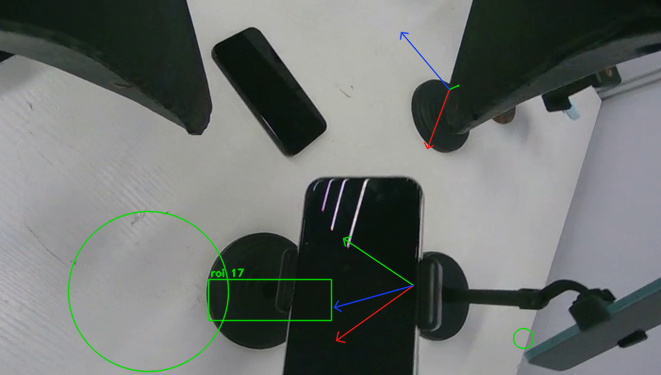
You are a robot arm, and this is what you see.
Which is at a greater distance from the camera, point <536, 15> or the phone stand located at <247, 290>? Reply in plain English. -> It would be the phone stand located at <247, 290>.
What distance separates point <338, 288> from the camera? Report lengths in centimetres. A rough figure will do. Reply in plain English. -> 22 cm, roughly.
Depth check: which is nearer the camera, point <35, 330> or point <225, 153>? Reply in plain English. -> Point <35, 330> is closer to the camera.
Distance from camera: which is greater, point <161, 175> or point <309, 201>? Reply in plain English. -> Looks like point <161, 175>.
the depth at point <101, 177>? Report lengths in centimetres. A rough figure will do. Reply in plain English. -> That's 35 cm.
